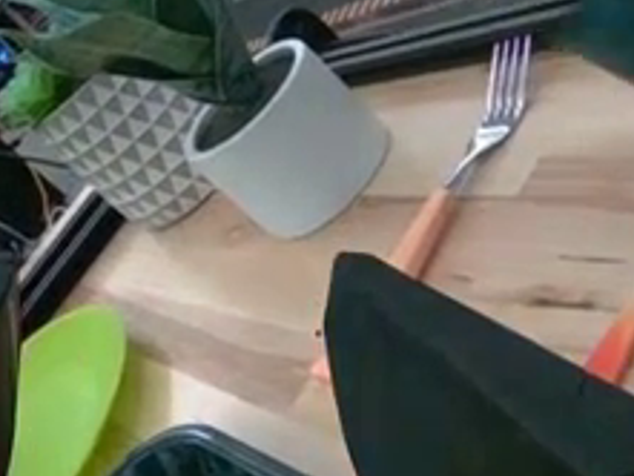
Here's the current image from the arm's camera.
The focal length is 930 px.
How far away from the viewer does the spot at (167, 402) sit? approx. 52.2 centimeters
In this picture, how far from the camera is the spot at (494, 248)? approx. 42.7 centimeters
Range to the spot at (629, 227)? approx. 38.3 centimeters
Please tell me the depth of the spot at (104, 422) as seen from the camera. approx. 54.8 centimeters
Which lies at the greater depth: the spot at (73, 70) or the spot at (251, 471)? the spot at (73, 70)
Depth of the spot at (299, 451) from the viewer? approx. 41.8 centimeters
